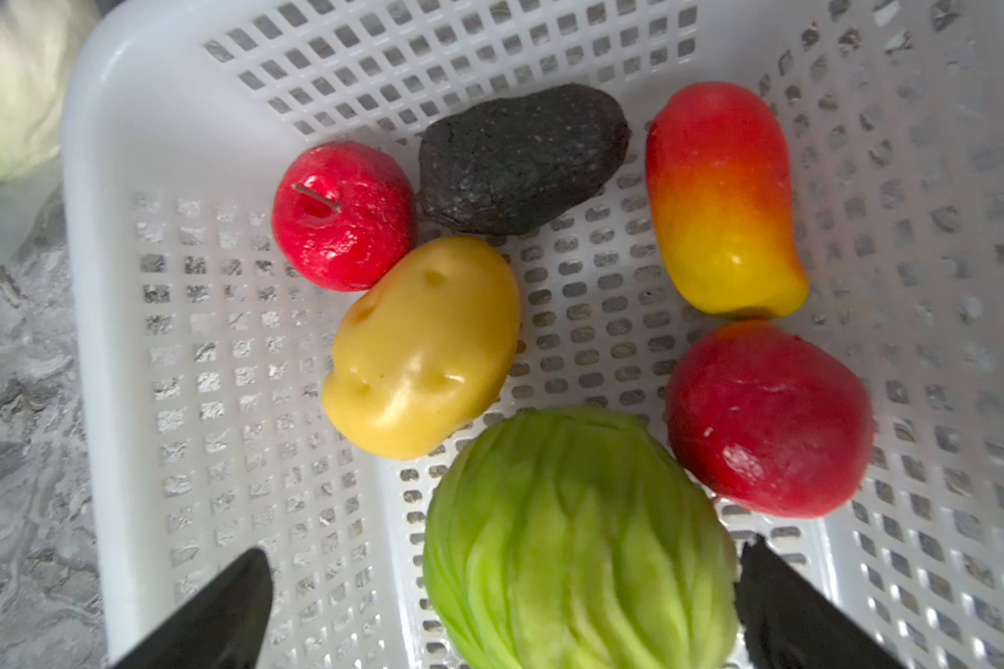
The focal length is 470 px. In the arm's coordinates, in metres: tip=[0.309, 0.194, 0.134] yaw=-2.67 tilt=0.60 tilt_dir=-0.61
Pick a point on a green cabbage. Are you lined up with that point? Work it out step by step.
Green cabbage: at (580, 562)
Going straight down, the gripper lands at: (536, 518)
Gap right in the image ≈ 0.012 m
Gap up in the image ≈ -0.008 m
Image right, in the arm's axes = (cos(yaw), sin(yaw)) = (cos(-2.67), sin(-2.67)) = (-0.891, -0.454)
Image up, in the arm's axes = (-sin(yaw), cos(yaw)) = (0.454, -0.891)
Move = gap right * image right + gap up * image up = 0.012 * (-0.891, -0.454) + (-0.008) * (0.454, -0.891) = (-0.014, 0.002) m
New position = tip + move = (0.309, 0.194) + (-0.014, 0.002) = (0.295, 0.196) m
Distance to move = sqrt((-0.014)^2 + 0.002^2) = 0.014 m
Lined up (within 0.02 m)? 0.014 < 0.02, so yes
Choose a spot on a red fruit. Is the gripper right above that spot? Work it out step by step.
Red fruit: at (768, 407)
Going straight down, the gripper lands at: (536, 518)
Gap right in the image ≈ 0.060 m
Gap up in the image ≈ 0.025 m
Image right, in the arm's axes = (cos(yaw), sin(yaw)) = (cos(-2.67), sin(-2.67)) = (-0.891, -0.454)
Image up, in the arm's axes = (-sin(yaw), cos(yaw)) = (0.454, -0.891)
Move = gap right * image right + gap up * image up = 0.060 * (-0.891, -0.454) + 0.025 * (0.454, -0.891) = (-0.042, -0.050) m
New position = tip + move = (0.309, 0.194) + (-0.042, -0.050) = (0.267, 0.144) m
Distance to move = sqrt((-0.042)^2 + (-0.050)^2) = 0.065 m
Lined up (within 0.02 m)? 0.065 >= 0.02, so no
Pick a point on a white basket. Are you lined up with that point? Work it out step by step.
White basket: at (923, 30)
Going straight down, the gripper lands at: (536, 518)
Gap right in the image ≈ 0.091 m
Gap up in the image ≈ 0.111 m
Image right, in the arm's axes = (cos(yaw), sin(yaw)) = (cos(-2.67), sin(-2.67)) = (-0.891, -0.454)
Image up, in the arm's axes = (-sin(yaw), cos(yaw)) = (0.454, -0.891)
Move = gap right * image right + gap up * image up = 0.091 * (-0.891, -0.454) + 0.111 * (0.454, -0.891) = (-0.031, -0.140) m
New position = tip + move = (0.309, 0.194) + (-0.031, -0.140) = (0.278, 0.054) m
Distance to move = sqrt((-0.031)^2 + (-0.140)^2) = 0.143 m
Lined up (within 0.02 m)? 0.143 >= 0.02, so no
